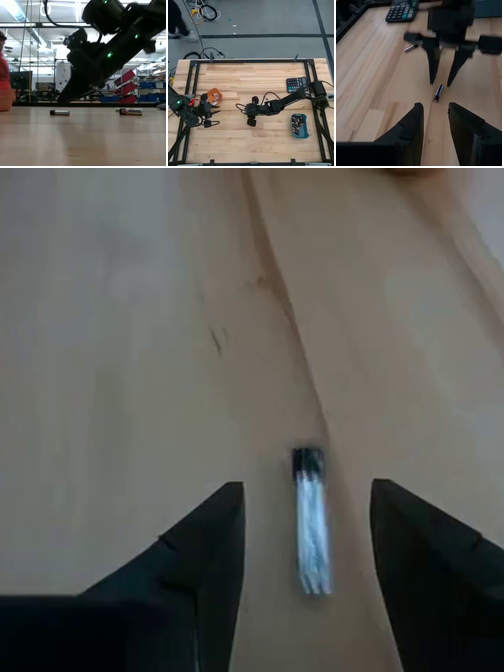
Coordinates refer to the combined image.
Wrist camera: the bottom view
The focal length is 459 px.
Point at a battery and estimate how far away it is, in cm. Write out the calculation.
Location: (311, 535)
Endpoints: (307, 446), (315, 594)
Span in the image = √((315 − 307)² + (594 − 446)²) = 148 px
True span ≈ 4.2 cm
Distance from the camera = focal length × true span ÷ span in the image = 459 × 4.2 ÷ 148 = 13.0 cm
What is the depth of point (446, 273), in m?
0.184
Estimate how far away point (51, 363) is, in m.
0.163
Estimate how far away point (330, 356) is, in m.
0.164
